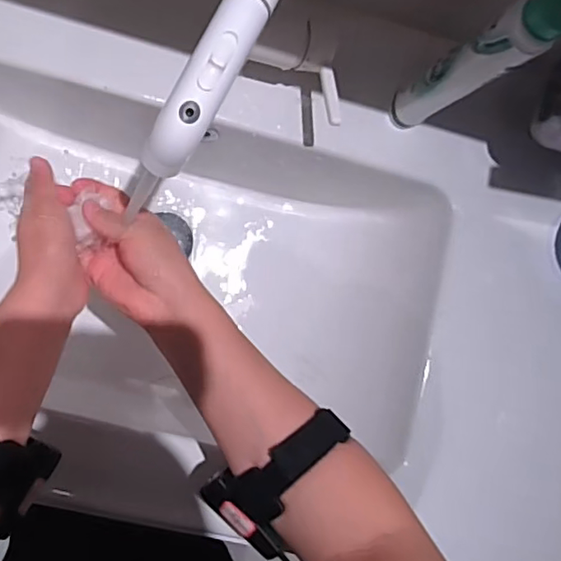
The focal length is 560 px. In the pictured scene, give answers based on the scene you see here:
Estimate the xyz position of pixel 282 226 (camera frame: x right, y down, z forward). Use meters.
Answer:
(-0.010, -0.062, 0.660)

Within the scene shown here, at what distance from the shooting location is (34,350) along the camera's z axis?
35.1 cm

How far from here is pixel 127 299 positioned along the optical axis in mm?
405

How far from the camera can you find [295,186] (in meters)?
0.65

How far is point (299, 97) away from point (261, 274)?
0.684 ft

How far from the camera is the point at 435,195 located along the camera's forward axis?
0.59 metres

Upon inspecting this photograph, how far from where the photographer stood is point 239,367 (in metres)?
0.40

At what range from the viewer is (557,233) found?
24.71 inches

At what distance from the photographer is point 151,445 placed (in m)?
0.48

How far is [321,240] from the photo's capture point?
0.65 m

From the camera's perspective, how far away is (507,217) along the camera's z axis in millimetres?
619

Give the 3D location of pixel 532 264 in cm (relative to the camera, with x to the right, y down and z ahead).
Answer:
(23.7, -1.6, 64.0)

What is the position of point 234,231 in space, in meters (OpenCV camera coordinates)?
(-0.065, -0.058, 0.661)
